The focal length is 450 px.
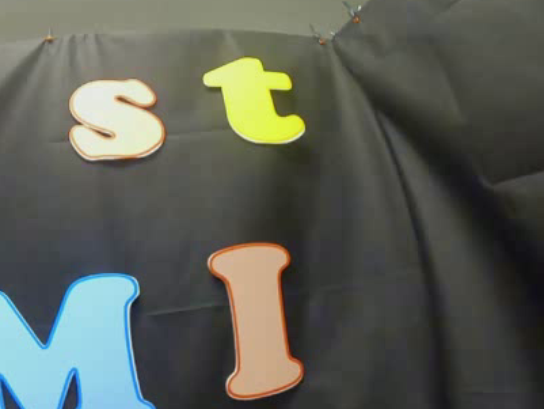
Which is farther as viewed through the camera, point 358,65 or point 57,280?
point 358,65

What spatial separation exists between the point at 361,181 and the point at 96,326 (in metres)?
0.574

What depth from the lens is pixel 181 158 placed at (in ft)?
2.658

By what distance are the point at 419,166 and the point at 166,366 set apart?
1.968ft

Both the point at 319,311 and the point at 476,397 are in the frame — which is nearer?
the point at 476,397

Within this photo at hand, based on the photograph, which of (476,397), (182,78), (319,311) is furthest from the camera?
(182,78)

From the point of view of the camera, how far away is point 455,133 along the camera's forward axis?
2.329ft

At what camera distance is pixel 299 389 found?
65.2 centimetres

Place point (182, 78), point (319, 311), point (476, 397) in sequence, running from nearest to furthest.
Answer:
point (476, 397) < point (319, 311) < point (182, 78)

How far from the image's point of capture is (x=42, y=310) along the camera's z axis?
58.9 centimetres

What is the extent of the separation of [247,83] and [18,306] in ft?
2.329

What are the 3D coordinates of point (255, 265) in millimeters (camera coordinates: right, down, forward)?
(-28, 116, 731)

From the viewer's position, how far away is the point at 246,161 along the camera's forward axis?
0.846 meters

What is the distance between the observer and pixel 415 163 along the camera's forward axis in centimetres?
79.0

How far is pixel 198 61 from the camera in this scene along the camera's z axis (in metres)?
0.972

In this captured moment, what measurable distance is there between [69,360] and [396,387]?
0.547m

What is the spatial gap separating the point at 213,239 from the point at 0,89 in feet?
1.898

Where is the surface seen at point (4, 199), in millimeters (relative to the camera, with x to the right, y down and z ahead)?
(-453, -34, 656)

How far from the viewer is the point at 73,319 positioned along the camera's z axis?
596mm

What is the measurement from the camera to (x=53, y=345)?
564 millimetres

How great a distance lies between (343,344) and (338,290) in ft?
0.351

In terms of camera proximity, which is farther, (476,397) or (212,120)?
(212,120)

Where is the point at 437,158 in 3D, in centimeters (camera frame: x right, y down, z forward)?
(30.1, -11.1, 74.8)
